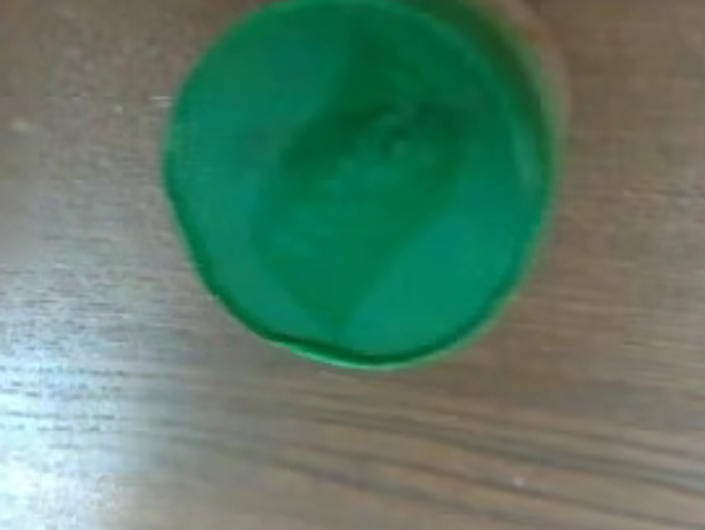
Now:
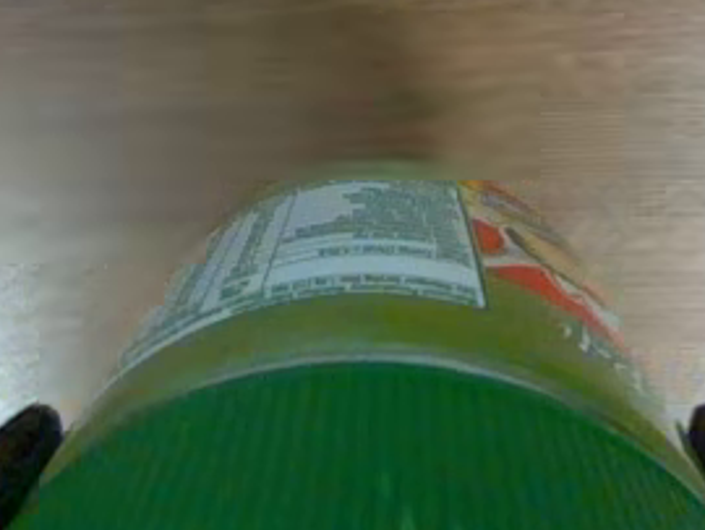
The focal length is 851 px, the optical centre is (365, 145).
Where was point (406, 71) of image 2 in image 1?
[583, 33]
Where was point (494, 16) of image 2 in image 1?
[652, 0]
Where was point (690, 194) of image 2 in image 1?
out of view
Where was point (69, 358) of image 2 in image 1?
hidden
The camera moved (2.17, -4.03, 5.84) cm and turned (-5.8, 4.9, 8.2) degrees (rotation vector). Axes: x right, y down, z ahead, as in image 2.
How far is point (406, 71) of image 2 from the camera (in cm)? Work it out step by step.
Match in image 1: (583, 33)
Lens distortion: small
With the camera's turn undone = (583, 33) rotated by (5.8, -4.9, -8.2) degrees = (486, -78)
Disparity in y = -78 - 71 = -149 px
Pixels from centre = -78 - 145 = -223 px
Depth = (focal length · move down - pixels from centre · move ahead) / disparity = (851 · (-4.03) - (-223) · 5.84) / (-149) = (-3429.53 - (-1302.32)) / (-149) = -2127.21 / (-149) = 14.3 cm
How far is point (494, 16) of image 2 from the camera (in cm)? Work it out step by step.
Match in image 1: (652, 0)
Lens distortion: small
With the camera's turn undone = (652, 0) rotated by (5.8, -4.9, -8.2) degrees = (550, -120)
Disparity in y = -120 - 16 = -136 px
Pixels from centre = -120 - 145 = -265 px
Depth = (focal length · move down - pixels from centre · move ahead) / disparity = (851 · (-4.03) - (-265) · 5.84) / (-136) = (-3429.53 - (-1547.6)) / (-136) = -1881.93 / (-136) = 13.8 cm
